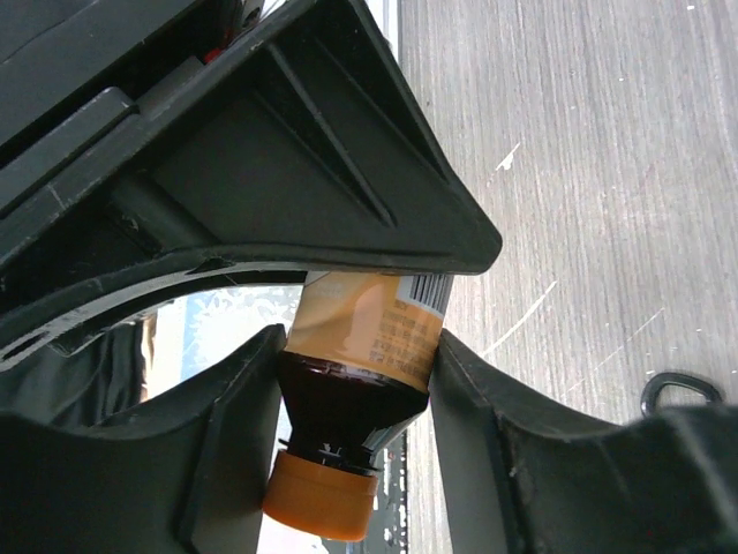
**Depth to the point at [329, 390], please. [inches]**
4.3 inches

**distance from camera to the point at [688, 117] in inches?**
9.6 inches

**Guess how far the point at [347, 456] is from the lens. [inches]**
4.4 inches

**In this picture, how far from the camera is the point at [401, 139] in inches?**
4.5 inches

**Of the point at [558, 85] and the point at [68, 97], which sits deeper in the scene?**
the point at [558, 85]

**depth of the point at [544, 157]
[inches]**
12.0 inches

**Estimate how far the point at [68, 97] lies from the point at [401, 139] in the physical scene. [inches]**
2.8 inches

